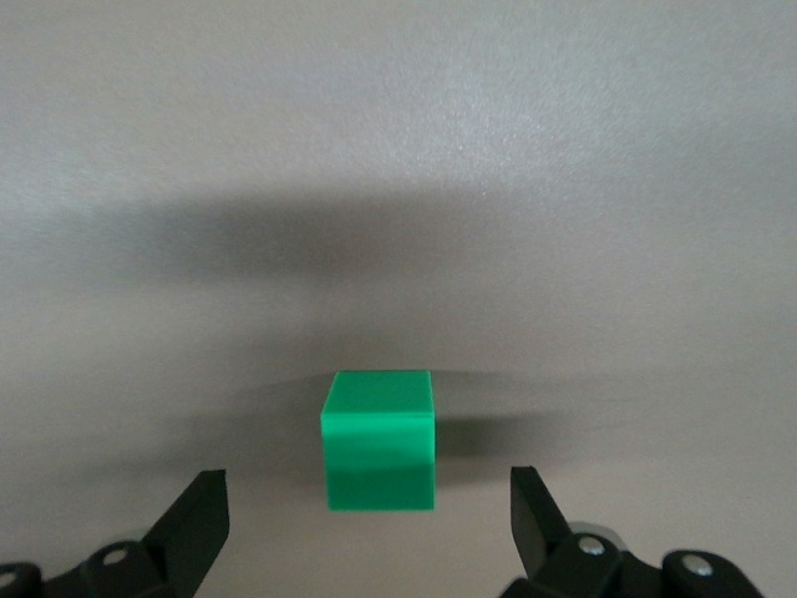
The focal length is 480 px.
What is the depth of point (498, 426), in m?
0.18
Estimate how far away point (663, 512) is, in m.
0.19
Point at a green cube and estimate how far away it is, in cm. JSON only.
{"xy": [380, 457], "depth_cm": 14.9}
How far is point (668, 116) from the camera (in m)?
0.15
